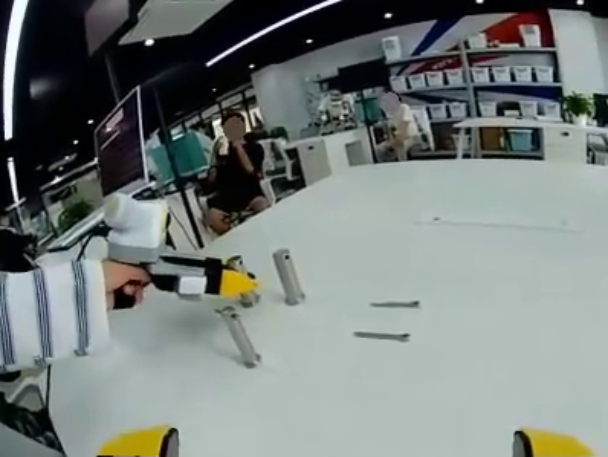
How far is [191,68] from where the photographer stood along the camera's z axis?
1.82 meters

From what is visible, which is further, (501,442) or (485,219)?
(485,219)

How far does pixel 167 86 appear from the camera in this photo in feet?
5.91

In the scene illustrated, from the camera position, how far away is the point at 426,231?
48.1cm

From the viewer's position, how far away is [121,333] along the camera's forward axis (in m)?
0.43

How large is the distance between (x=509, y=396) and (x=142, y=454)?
230mm

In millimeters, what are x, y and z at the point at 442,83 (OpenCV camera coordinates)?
(2174, -2506, 4646)

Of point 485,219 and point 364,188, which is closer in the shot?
point 485,219

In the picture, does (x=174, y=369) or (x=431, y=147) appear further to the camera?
(x=431, y=147)

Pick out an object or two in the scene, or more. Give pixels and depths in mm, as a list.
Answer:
- table [431, 262]: 388 mm

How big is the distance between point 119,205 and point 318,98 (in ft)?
19.54

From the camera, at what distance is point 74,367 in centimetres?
36.7

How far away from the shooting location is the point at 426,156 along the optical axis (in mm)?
4493

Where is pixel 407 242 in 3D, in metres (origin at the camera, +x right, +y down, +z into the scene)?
(0.152, 0.018, 0.463)

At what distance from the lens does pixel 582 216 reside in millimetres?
401

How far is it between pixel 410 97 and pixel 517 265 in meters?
5.50

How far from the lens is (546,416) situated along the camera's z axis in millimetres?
143

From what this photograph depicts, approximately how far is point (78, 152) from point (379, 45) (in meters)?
5.47
